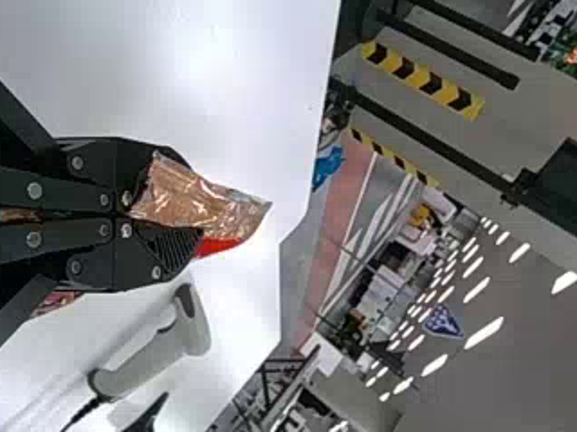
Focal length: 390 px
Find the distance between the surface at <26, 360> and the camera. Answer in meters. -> 0.41 meters
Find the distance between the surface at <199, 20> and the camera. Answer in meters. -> 0.31 meters
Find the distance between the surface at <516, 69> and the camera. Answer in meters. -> 2.30 meters
